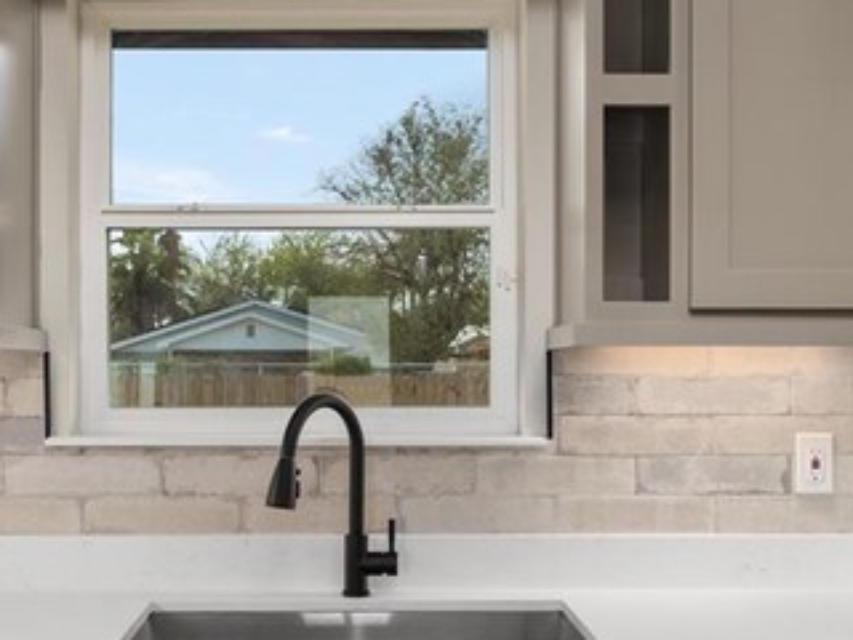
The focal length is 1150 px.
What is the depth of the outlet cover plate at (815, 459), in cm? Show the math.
Endpoints: (814, 432), (812, 495)
Physical size ≈ 12.4 cm
Size in pixels = √((814 - 812)² + (495 - 432)²) = 63 px
Depth = focal length × physical size / size in pixels = 1150 × 12.4 / 63 = 226.3 cm
